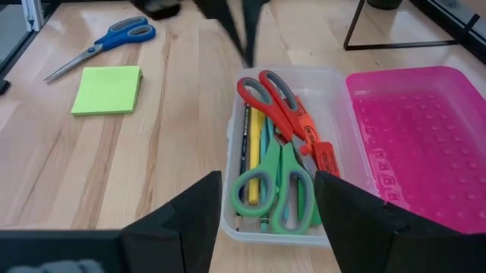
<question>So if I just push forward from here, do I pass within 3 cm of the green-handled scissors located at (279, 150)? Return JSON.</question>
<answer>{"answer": false}</answer>
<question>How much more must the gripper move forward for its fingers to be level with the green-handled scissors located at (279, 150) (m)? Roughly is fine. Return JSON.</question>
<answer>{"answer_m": 0.14}</answer>
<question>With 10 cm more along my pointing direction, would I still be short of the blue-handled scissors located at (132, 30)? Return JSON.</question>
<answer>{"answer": true}</answer>
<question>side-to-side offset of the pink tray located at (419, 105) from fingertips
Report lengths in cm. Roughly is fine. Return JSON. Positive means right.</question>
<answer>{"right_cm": 22}</answer>
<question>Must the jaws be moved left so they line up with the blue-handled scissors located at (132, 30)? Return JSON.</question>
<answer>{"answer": true}</answer>
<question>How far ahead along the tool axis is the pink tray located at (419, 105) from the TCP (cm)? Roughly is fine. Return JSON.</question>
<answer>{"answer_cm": 21}</answer>
